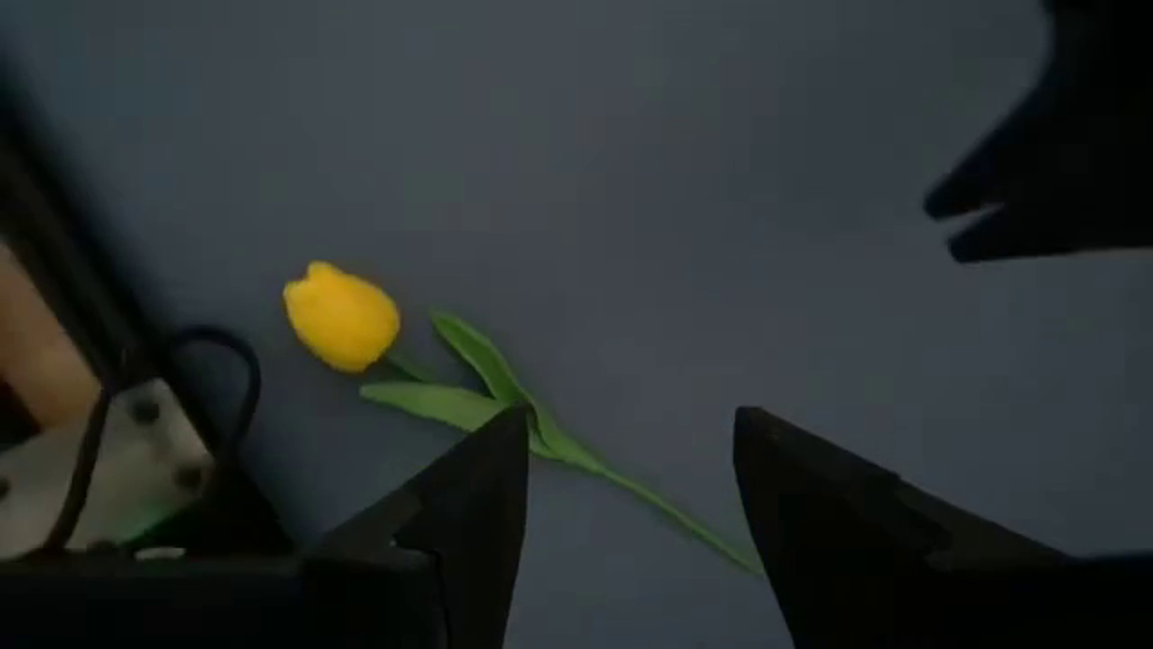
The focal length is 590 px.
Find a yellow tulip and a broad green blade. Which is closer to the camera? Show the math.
Yellow tulip: at (343, 312), depth ~ 23.5 cm
Broad green blade: at (462, 336), depth ~ 27.4 cm
Depths: 23.5 < 27.4
Closer: yellow tulip
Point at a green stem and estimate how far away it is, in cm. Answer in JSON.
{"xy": [642, 493], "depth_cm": 30.1}
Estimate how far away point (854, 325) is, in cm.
33.5
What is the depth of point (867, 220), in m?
0.337
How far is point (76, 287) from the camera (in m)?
0.227
